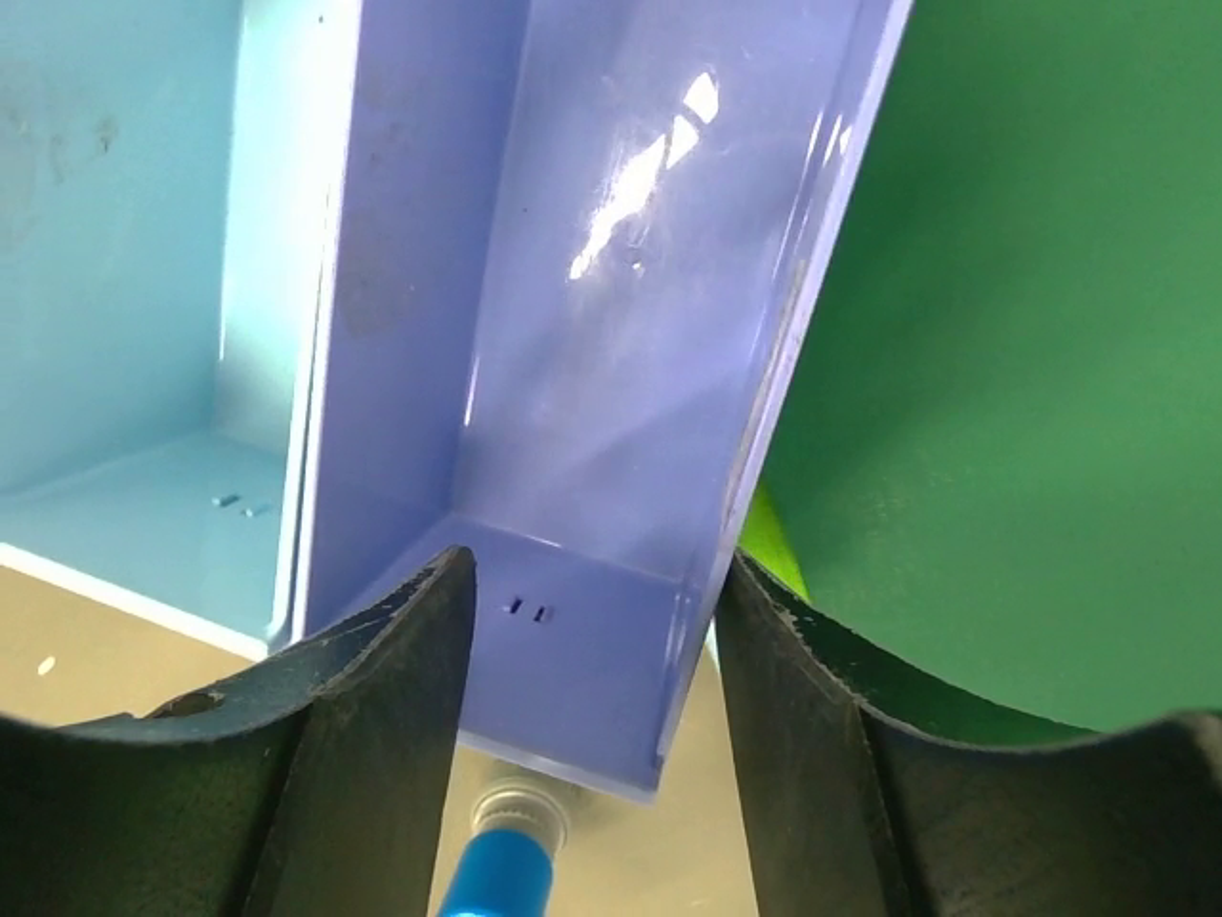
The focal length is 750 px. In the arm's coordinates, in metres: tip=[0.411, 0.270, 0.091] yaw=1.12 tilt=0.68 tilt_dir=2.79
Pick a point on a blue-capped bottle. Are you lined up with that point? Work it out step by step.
Blue-capped bottle: at (499, 864)
Going straight down, the gripper lands at: (608, 508)
Offset right in the picture: about -0.029 m
Offset up in the picture: about -0.099 m
Picture right, in the arm's axes = (cos(yaw), sin(yaw)) = (cos(1.12), sin(1.12)) = (0.436, 0.900)
Picture up, in the arm's axes = (-sin(yaw), cos(yaw)) = (-0.900, 0.436)
Move = offset right * picture right + offset up * picture up = -0.029 * (0.436, 0.900) + (-0.099) * (-0.900, 0.436) = (0.076, -0.069) m
Goal = tip + move = (0.411, 0.270) + (0.076, -0.069) = (0.487, 0.201) m
Distance to move = sqrt(0.076^2 + (-0.069)^2) = 0.103 m
Lined up (within 0.02 m)? 0.103 >= 0.02, so no
